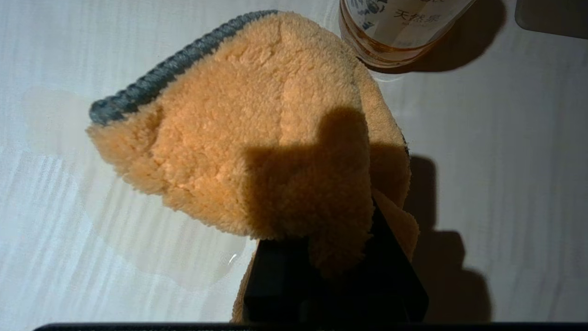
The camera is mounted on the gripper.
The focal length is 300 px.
If I'm looking through this camera, how far away is the spot at pixel (x=147, y=268)? Roughly is fine. Reply in plain English. Answer: It's 207 mm away.
If I'm looking through this camera, how far away is the spot at pixel (x=539, y=303)? Roughly is fine. Reply in plain English. Answer: It's 187 mm away.
If I'm looking through this camera, how far away is the spot at pixel (x=101, y=237)? Roughly is fine. Reply in plain English. Answer: It's 210 mm away.
If I'm looking through this camera, how far away is the spot at pixel (x=35, y=69)? Roughly is fine. Reply in plain English. Answer: It's 221 mm away.
If I'm looking through this camera, how far away is the spot at pixel (x=174, y=37)? Roughly is fine. Reply in plain English. Answer: It's 213 mm away.
If I'm looking through this camera, how far away is the spot at pixel (x=37, y=217)? Roughly is fine. Reply in plain English. Answer: It's 215 mm away.
Find the distance between the spot at pixel (x=544, y=268) and the camera. Roughly is fine. Reply in plain English. Answer: Around 188 mm.
What's the straight distance from the spot at pixel (x=37, y=217) over to the spot at pixel (x=101, y=237)? Roughly is fine. Reply in plain English. Answer: Somewhere around 52 mm.
